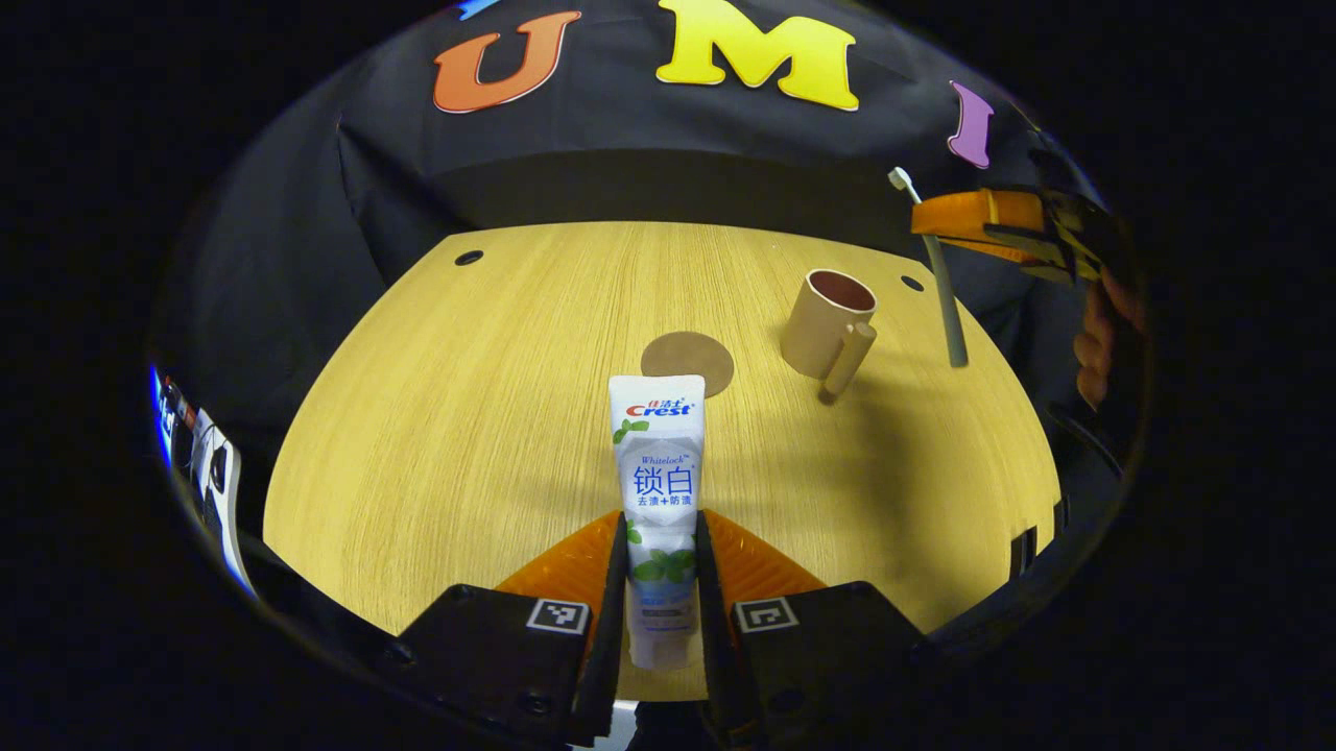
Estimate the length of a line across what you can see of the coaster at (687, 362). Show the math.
Real size ≈ 8.7 cm
Edges: (647, 345), (733, 375)
Size in the image = √((733 - 647)² + (375 - 345)²) = 91 px
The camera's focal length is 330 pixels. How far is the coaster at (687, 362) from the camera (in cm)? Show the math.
Depth = focal length × real size / size in the image = 330 × 8.7 / 91 = 31.5 cm
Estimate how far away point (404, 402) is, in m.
0.246
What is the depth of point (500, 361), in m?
0.291
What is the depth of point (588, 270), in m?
0.409
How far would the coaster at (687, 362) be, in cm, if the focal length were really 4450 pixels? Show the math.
Depth = focal length × real size / size in the image = 4450 × 8.7 / 91 = 425.4 cm
